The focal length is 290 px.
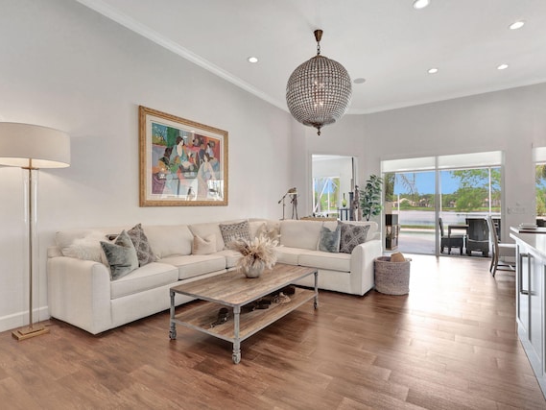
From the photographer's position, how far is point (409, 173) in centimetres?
663

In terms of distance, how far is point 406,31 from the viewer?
12.1 feet

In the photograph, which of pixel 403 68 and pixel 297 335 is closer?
pixel 297 335

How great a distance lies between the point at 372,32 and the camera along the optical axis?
373 cm

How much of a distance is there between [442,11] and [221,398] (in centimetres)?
432

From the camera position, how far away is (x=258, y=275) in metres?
2.81

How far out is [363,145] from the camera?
22.8ft

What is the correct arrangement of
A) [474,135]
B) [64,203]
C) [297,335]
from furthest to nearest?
[474,135] → [64,203] → [297,335]

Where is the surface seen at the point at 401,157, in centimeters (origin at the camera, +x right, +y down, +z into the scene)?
(293, -107, 654)

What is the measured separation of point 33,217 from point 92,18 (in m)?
2.25

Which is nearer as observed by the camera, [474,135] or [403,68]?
[403,68]

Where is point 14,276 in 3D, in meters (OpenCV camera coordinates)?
(-2.39, 0.66, 2.84)

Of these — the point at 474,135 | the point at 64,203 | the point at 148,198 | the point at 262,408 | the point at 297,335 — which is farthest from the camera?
the point at 474,135

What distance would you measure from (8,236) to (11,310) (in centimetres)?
68

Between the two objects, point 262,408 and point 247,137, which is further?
point 247,137

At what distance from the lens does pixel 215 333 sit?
7.18ft

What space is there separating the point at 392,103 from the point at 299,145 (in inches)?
89.1

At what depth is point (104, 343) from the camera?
2.44m

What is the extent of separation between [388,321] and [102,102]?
3876 millimetres

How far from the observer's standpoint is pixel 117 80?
3.59 m

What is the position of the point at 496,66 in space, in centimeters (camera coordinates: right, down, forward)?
(368, -227, 466)

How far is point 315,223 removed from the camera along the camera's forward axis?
4483 mm

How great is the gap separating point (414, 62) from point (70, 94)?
4.70 metres
